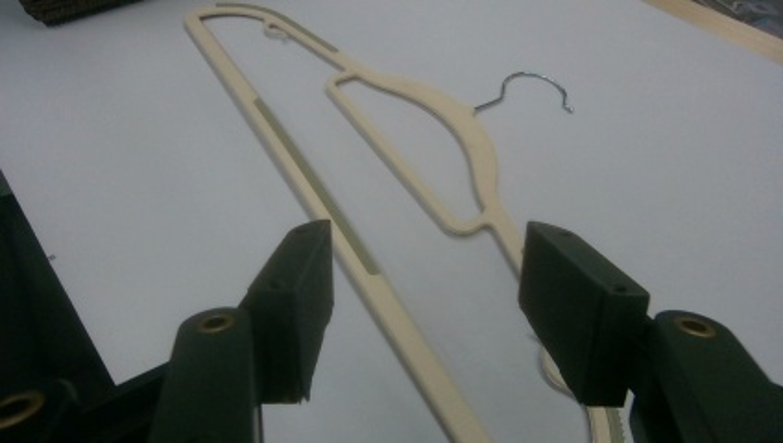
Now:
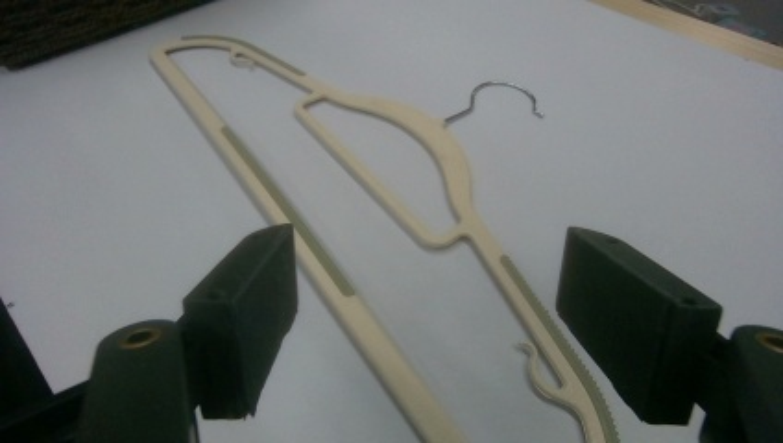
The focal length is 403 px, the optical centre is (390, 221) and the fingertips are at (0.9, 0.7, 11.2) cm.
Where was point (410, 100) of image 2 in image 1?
[441, 85]
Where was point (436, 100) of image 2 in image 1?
[466, 86]
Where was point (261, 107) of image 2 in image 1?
[293, 82]
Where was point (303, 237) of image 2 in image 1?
[335, 220]
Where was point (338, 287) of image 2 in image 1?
[364, 265]
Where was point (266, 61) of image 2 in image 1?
[300, 35]
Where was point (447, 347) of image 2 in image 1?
[465, 331]
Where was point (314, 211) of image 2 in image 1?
[343, 189]
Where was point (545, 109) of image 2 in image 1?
[575, 104]
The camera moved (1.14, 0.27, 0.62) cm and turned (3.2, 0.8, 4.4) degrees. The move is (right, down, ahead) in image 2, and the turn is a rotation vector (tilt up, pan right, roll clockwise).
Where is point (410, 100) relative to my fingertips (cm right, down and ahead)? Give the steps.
Match in image 1: (441, 85)
Lens distortion: small
With the camera's turn undone = (441, 85) rotated by (-3.2, -0.8, -4.4) degrees = (425, 107)
Parallax in x = 425 - 410 = 15 px
Pixels from centre = 425 - 390 = 35 px
Depth = (focal length * move right - pixels from centre * move ahead) / parallax = (403 * 1.14 - 35 * 0.62) / 15 = (459.42 - 21.7) / 15 = 437.72 / 15 = 29.2 cm
Right of the camera = (x - centre x) * depth / focal length = (410 - 390) * 29.2 / 403 = 1.4 cm
Down from the camera = (y - centre y) * depth / focal length = (100 - 221) * 29.2 / 403 = -8.8 cm
Offset = (right, down, depth) - fingertips = (1.4, -8.8, 29.2) - (0.9, 0.7, 11.2) = (0.5, -9.5, 18.0) cm
Between the fingers? no
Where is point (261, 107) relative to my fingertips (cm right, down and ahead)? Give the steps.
Match in image 1: (293, 82)
Lens distortion: small
With the camera's turn undone = (293, 82) rotated by (-3.2, -0.8, -4.4) degrees = (279, 114)
Parallax in x = 279 - 261 = 18 px
Pixels from centre = 279 - 390 = -111 px
Depth = (focal length * move right - pixels from centre * move ahead) / parallax = (403 * 1.14 - (-111) * 0.62) / 18 = (459.42 - (-68.82)) / 18 = 528.24 / 18 = 29.3 cm
Right of the camera = (x - centre x) * depth / focal length = (261 - 390) * 29.3 / 403 = -9.4 cm
Down from the camera = (y - centre y) * depth / focal length = (107 - 221) * 29.3 / 403 = -8.3 cm
Offset = (right, down, depth) - fingertips = (-9.4, -8.3, 29.3) - (0.9, 0.7, 11.2) = (-10.3, -9.0, 18.1) cm
Between the fingers? no
